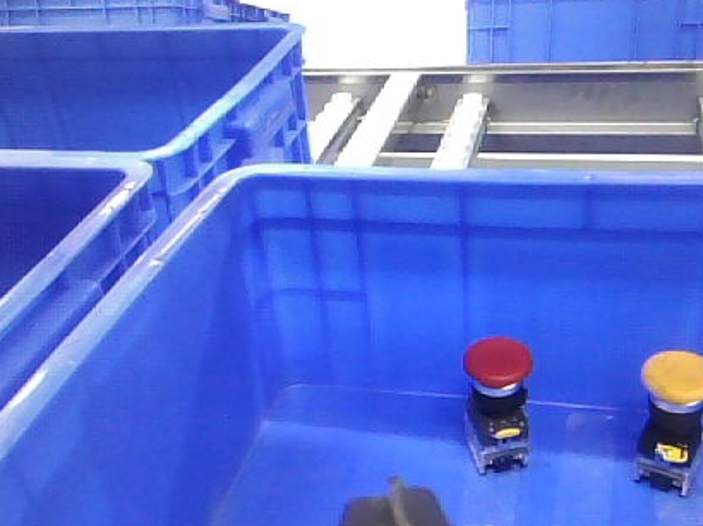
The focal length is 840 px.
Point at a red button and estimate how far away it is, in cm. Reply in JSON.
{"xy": [496, 362], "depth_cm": 46.5}
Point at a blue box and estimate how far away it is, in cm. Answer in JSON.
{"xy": [614, 16], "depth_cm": 139.4}
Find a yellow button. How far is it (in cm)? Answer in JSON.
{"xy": [679, 376], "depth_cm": 44.2}
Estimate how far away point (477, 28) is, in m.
1.445
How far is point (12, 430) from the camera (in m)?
0.321
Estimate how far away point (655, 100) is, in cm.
106.2
